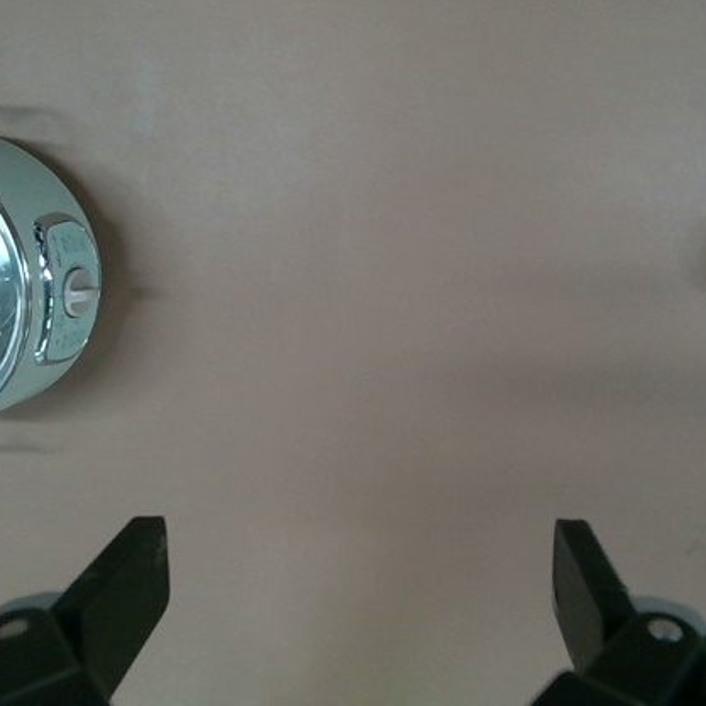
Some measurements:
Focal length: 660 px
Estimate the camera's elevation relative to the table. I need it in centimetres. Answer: The lens's height over the table is 60.9 centimetres.
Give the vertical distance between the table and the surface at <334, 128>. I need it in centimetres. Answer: Measured up from the table, the surface at <334, 128> is at 0.0 centimetres.
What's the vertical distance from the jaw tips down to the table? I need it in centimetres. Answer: The tool tip's height over the table is 45.6 centimetres.
